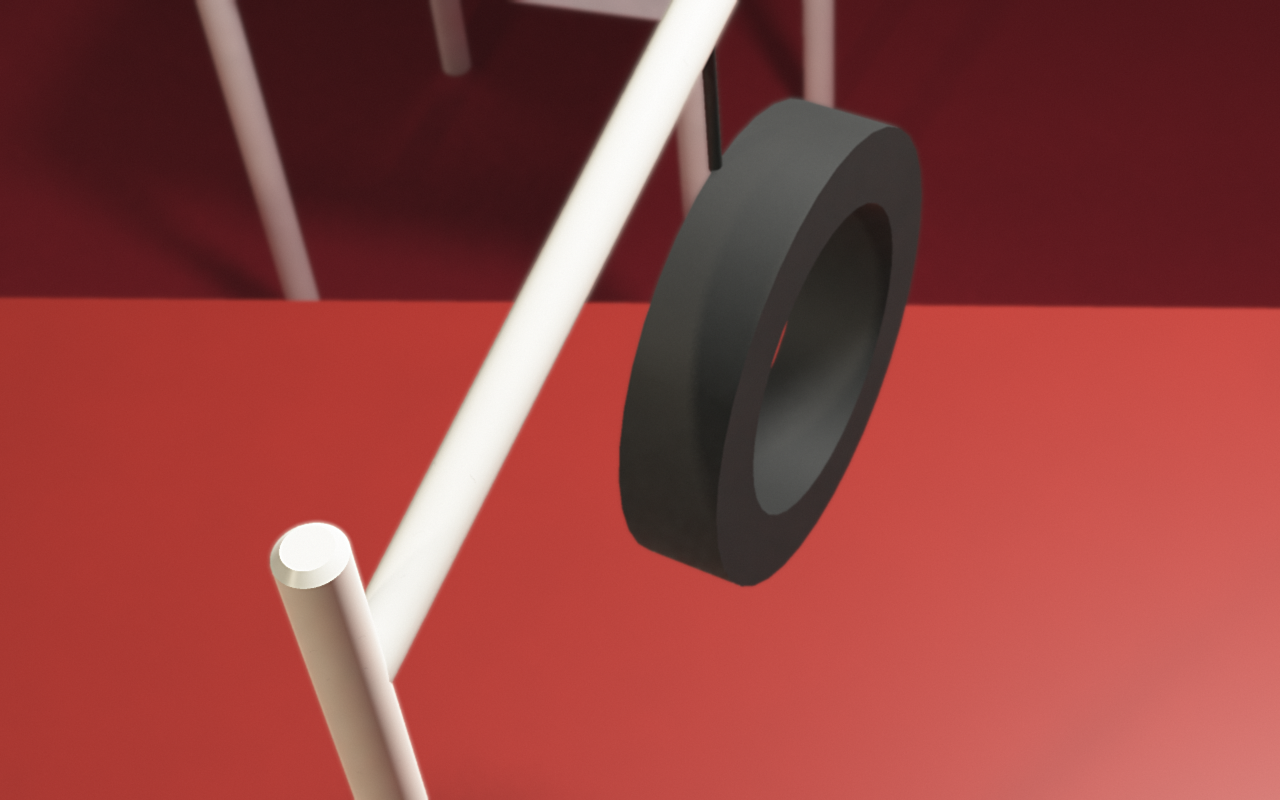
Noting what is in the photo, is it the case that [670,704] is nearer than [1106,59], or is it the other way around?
[670,704]

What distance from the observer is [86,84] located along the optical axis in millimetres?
2086

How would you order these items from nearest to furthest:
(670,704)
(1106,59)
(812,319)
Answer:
(812,319) → (670,704) → (1106,59)

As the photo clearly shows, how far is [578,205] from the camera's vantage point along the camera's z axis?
378 millimetres

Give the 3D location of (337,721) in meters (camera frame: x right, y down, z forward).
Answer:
(-0.053, 0.056, 0.353)

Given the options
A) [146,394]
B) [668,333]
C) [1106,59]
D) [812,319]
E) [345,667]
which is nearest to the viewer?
[345,667]

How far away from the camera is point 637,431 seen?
0.43 metres

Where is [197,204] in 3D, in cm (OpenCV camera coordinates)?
(-42.9, -19.0, 195.5)

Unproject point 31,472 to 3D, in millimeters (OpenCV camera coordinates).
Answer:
(-232, 28, 767)

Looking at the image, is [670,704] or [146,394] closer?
[670,704]

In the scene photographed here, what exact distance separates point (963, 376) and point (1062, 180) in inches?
46.20

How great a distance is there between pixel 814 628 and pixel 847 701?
0.03 m

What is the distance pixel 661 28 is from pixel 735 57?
1.67 meters

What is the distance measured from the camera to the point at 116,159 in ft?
6.58

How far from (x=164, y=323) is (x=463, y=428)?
47.8 centimetres

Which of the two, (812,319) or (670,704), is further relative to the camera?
(670,704)

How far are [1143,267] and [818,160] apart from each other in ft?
4.73

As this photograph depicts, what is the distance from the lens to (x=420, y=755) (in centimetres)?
67.3

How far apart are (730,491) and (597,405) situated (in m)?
0.34

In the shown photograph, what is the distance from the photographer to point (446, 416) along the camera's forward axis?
0.77 metres

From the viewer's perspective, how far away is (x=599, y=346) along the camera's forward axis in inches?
31.00

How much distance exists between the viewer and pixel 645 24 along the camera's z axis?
2082mm

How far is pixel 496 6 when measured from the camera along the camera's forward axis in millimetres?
2120
